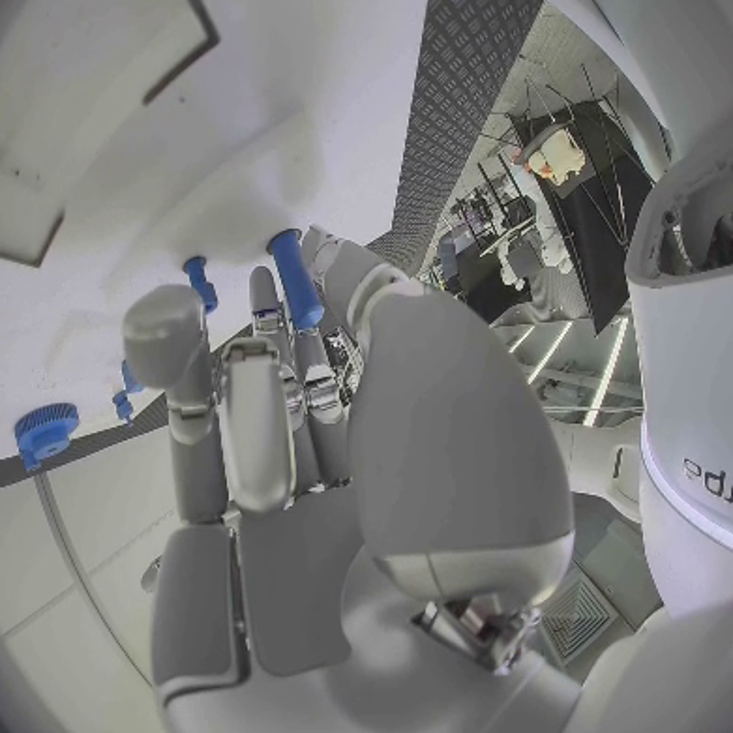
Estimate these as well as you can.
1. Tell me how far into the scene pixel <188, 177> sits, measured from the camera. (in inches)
2.4 in.
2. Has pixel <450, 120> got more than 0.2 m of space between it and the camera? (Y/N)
N.
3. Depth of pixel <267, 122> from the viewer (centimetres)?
6.4 cm.
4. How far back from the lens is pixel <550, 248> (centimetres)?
181.3 cm.
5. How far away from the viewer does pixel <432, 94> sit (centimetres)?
9.3 cm.
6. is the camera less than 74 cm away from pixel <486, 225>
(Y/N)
N.
